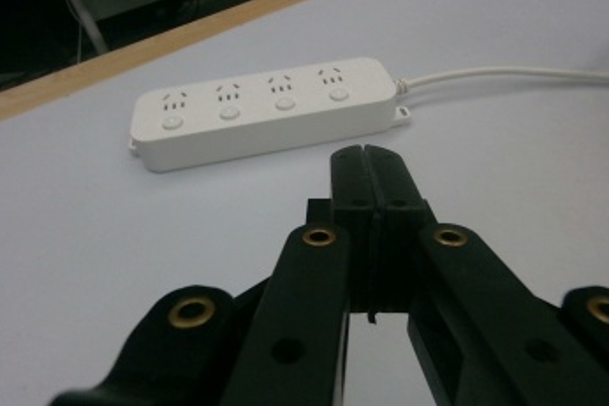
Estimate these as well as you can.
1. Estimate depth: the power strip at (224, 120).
28.4 centimetres
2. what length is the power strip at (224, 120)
20.2 centimetres
